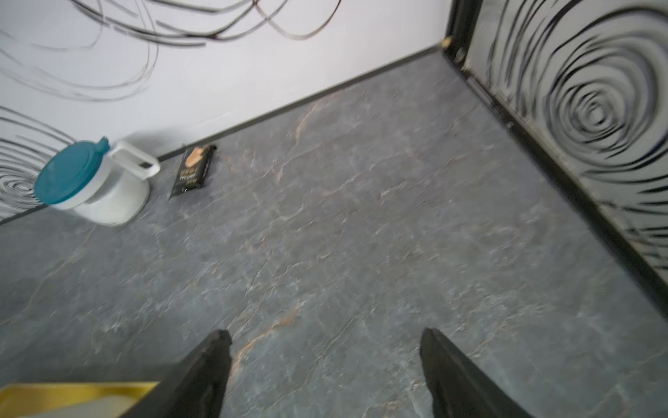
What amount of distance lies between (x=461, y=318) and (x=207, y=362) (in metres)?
0.200

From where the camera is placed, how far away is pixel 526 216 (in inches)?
8.64

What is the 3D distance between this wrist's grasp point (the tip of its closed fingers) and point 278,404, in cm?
15.7

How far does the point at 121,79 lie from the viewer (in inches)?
12.45

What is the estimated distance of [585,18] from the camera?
21.7cm

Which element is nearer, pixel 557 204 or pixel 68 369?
pixel 557 204

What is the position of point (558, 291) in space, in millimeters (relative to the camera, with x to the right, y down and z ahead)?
(190, 64, 190)

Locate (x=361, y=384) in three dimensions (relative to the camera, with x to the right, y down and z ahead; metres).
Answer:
(0.029, 0.137, 0.193)

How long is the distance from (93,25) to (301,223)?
1.053 ft

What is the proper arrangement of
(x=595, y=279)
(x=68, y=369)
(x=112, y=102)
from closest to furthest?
(x=595, y=279) < (x=68, y=369) < (x=112, y=102)

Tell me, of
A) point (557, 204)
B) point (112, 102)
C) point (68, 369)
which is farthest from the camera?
point (112, 102)

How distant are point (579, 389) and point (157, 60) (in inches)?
20.54

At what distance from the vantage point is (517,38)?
286mm

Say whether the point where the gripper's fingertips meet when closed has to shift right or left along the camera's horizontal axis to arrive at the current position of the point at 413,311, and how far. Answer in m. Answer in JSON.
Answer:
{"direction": "right", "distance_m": 0.078}

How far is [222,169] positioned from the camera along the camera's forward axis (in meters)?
0.337

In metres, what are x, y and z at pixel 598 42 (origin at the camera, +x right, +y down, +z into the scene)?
(0.247, -0.140, 0.212)

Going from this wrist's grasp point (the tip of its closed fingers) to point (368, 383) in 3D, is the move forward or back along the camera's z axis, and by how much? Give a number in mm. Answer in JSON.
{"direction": "forward", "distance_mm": 98}

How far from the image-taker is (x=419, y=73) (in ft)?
1.086

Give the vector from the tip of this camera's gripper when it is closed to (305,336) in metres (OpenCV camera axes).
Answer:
(-0.018, 0.062, 0.124)

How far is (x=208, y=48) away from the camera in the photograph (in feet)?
1.018

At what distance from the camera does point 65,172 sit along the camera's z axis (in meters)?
0.277

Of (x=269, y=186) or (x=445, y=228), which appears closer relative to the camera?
(x=445, y=228)

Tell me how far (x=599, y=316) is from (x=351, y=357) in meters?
0.193

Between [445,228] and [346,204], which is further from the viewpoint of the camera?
[346,204]

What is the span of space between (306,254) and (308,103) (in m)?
0.233

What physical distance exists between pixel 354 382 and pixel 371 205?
6.14 inches

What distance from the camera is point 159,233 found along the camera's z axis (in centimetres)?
31.2
